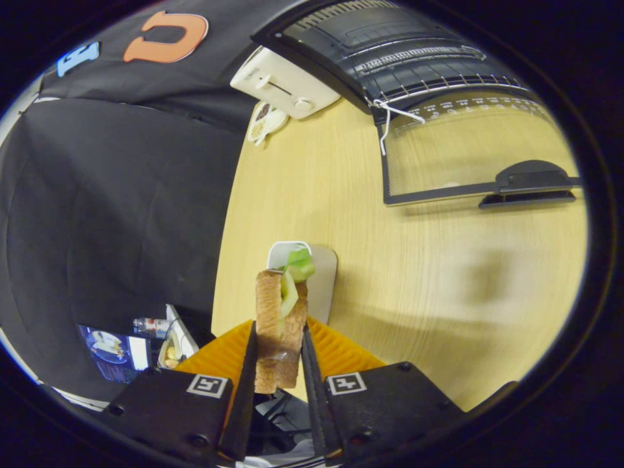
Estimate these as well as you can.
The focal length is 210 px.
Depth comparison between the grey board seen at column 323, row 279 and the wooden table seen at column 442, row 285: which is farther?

the grey board

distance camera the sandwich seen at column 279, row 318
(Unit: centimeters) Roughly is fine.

12 centimetres

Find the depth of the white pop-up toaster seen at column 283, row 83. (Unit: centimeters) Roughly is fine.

21 centimetres

